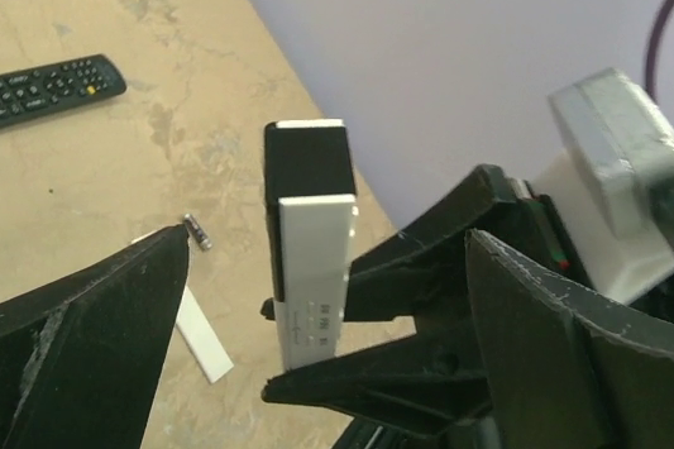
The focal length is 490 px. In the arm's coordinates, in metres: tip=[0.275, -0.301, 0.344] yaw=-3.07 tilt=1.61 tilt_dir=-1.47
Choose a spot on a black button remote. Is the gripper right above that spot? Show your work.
Black button remote: at (22, 92)
Going straight down, the gripper lands: below the picture
Offset right in the picture: about -0.116 m
Offset up in the picture: about 0.262 m
Picture right, in the arm's axes = (cos(yaw), sin(yaw)) = (cos(-3.07), sin(-3.07)) = (-0.997, -0.072)
Picture up, in the arm's axes = (-sin(yaw), cos(yaw)) = (0.072, -0.997)
Move = offset right * picture right + offset up * picture up = -0.116 * (-0.997, -0.072) + 0.262 * (0.072, -0.997) = (0.135, -0.253) m
Target = tip + move = (0.275, -0.301) + (0.135, -0.253) = (0.410, -0.554) m
Distance to move = sqrt(0.135^2 + (-0.253)^2) = 0.287 m
Lined up (within 0.02 m)? 0.287 >= 0.02, so no
